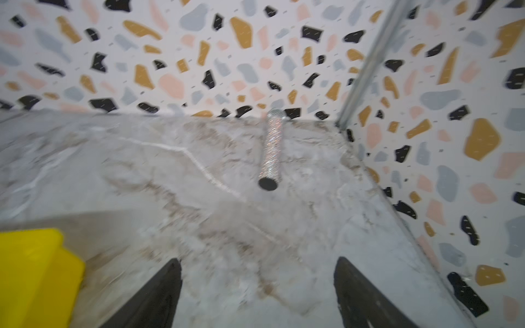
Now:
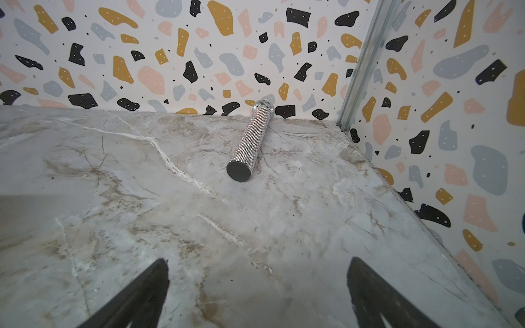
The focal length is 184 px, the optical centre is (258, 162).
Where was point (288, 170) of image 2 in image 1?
[302, 178]
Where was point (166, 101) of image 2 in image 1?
[184, 104]
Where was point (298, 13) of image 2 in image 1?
[312, 30]
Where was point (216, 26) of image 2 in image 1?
[237, 39]
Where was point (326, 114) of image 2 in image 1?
[327, 115]
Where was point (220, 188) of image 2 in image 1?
[254, 197]
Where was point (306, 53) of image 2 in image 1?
[315, 65]
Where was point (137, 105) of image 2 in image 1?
[156, 108]
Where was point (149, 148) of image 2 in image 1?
[185, 159]
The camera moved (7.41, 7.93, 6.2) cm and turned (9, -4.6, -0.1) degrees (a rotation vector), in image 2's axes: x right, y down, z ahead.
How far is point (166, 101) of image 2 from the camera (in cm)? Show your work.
Match in image 1: (184, 104)
Lens distortion: small
With the camera's turn undone = (184, 104) rotated by (-9, 4.6, 0.1) degrees = (203, 136)
Parallax in x = 203 - 166 = 37 px
Pixels from centre = 203 - 258 = -55 px
Depth = (focal length × move right - pixels from centre × move ahead) / parallax = (184 × 7.41 - (-55) × 6.2) / 37 = (1363.44 - (-341)) / 37 = 1704.44 / 37 = 46.1 cm
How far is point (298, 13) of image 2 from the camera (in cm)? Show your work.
Match in image 1: (312, 30)
Lens distortion: small, but non-square pixels can throw off triangulation
Depth ≈ 38.4 cm
